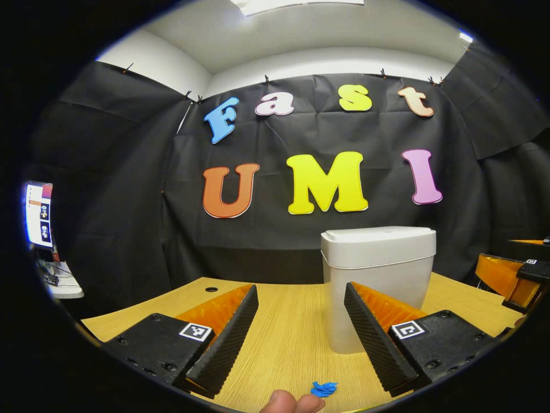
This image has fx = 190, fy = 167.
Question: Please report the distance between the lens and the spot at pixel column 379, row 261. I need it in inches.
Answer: 8.4

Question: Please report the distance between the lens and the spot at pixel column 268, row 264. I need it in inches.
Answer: 27.7

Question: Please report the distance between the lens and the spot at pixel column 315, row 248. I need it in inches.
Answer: 27.3

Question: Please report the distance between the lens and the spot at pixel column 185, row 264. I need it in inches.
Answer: 32.1

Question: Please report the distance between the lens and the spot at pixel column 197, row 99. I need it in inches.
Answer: 43.4

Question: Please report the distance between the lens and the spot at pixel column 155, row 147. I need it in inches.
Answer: 32.6

